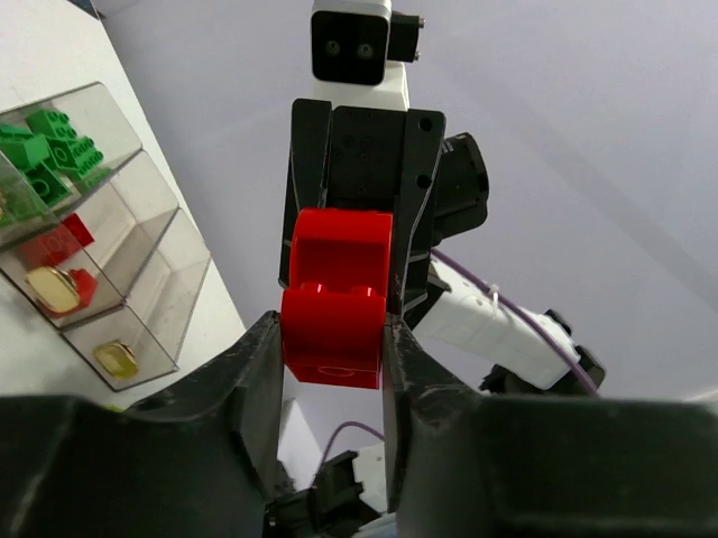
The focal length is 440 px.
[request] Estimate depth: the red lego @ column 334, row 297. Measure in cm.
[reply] 13.6 centimeters
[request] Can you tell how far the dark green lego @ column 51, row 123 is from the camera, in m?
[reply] 0.425 meters
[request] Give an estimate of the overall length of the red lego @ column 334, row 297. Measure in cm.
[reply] 6.0 centimeters
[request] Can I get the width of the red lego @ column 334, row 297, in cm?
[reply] 3.2 centimeters
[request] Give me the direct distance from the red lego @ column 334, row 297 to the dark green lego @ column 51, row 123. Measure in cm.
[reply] 43.6 centimeters
